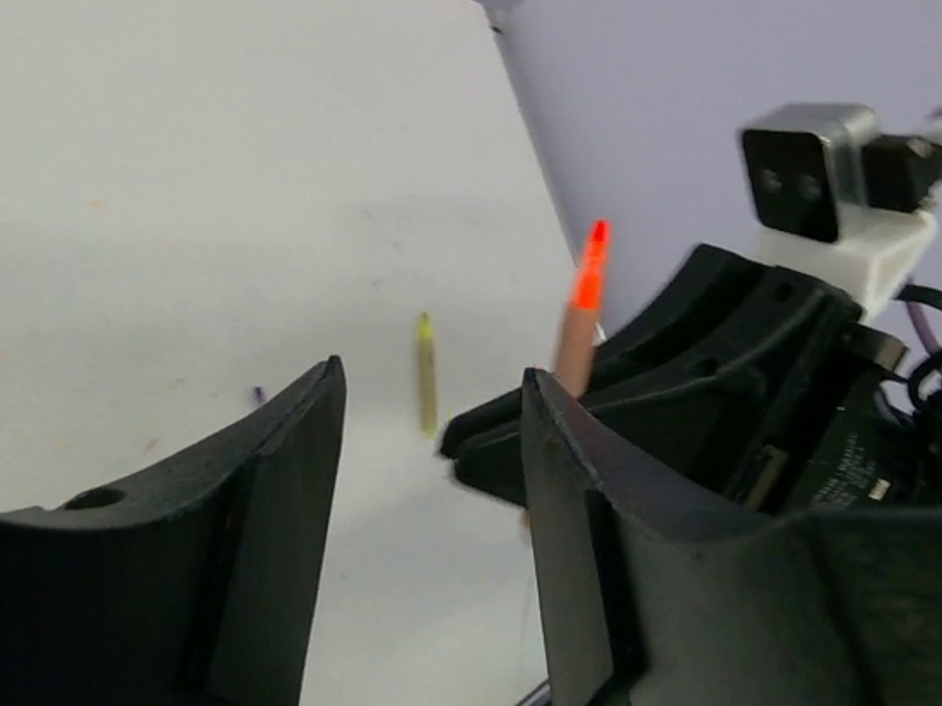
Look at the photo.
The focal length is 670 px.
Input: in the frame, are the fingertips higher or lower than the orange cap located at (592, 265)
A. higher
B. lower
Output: B
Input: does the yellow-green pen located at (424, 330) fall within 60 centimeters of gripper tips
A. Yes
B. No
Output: A
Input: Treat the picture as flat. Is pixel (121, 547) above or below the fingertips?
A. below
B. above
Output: A
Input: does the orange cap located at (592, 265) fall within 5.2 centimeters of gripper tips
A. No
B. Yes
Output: A
